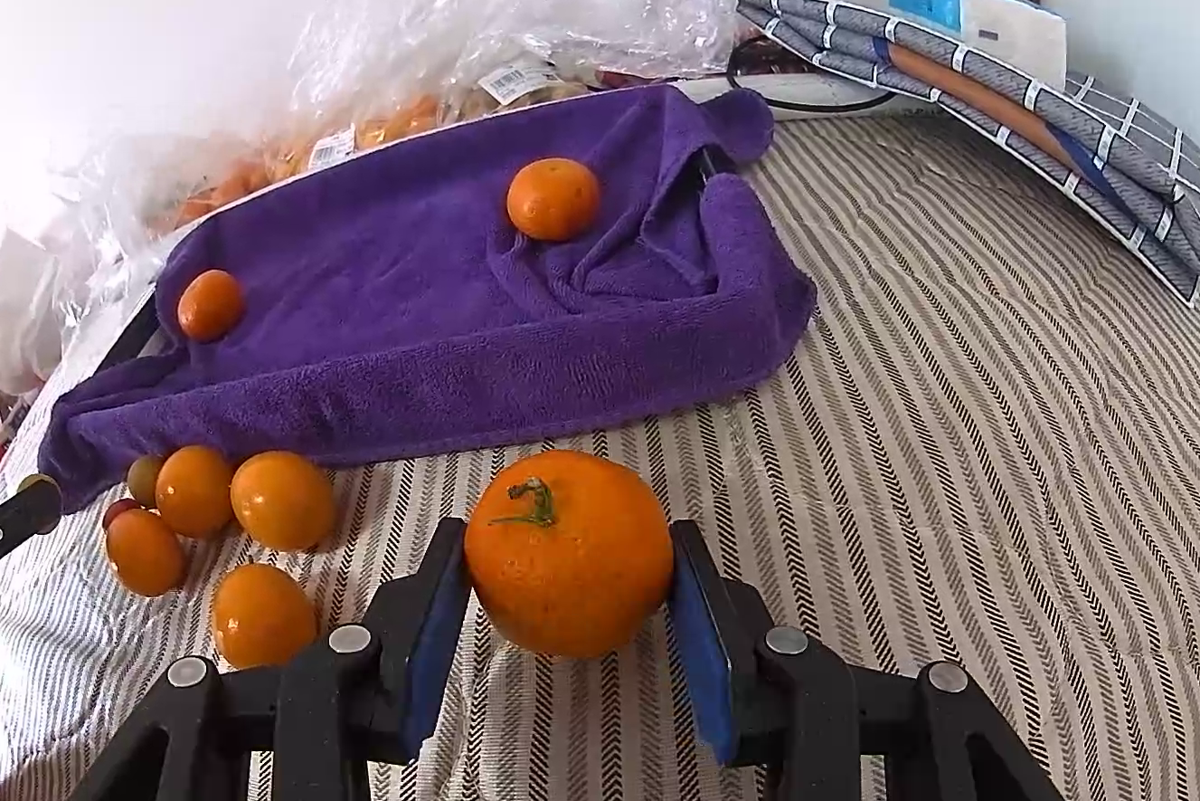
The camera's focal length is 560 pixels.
Q: Depth-wise, the purple towel at [403, 325] or the big oval fruit at [283, 500]: which comes first?
A: The big oval fruit is in front.
Q: Could you tell me the width of the orange at [569, 549]?
A: It's about 0.039 m across.
Q: Length of the straight line joining the purple towel at [403, 325] and the green stem at [534, 488]?
A: Roughly 0.142 m.
